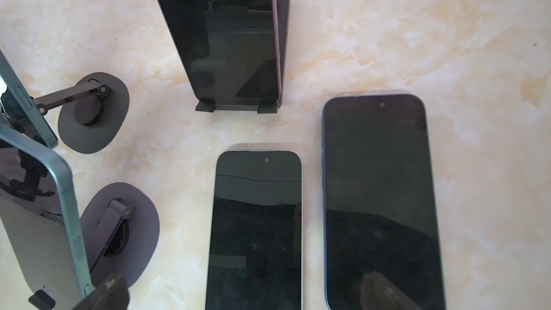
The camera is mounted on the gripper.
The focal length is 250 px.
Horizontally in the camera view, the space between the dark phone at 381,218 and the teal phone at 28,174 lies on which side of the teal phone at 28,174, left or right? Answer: right
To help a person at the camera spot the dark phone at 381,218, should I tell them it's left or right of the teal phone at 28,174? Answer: right
